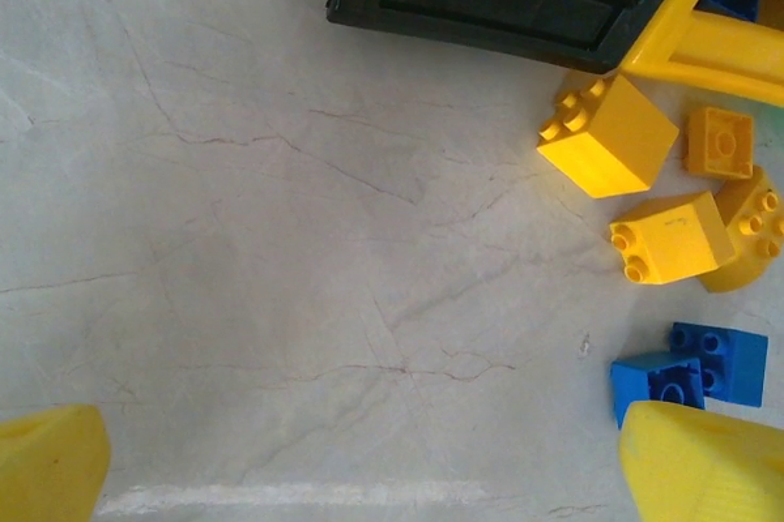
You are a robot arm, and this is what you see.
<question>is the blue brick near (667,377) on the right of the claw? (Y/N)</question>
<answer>Y</answer>
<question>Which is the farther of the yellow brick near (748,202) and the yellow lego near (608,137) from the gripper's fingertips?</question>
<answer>yellow brick</answer>
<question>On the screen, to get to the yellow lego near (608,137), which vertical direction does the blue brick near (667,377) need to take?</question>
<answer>up</answer>
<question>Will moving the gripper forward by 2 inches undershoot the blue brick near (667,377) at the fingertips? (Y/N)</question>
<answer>Y</answer>
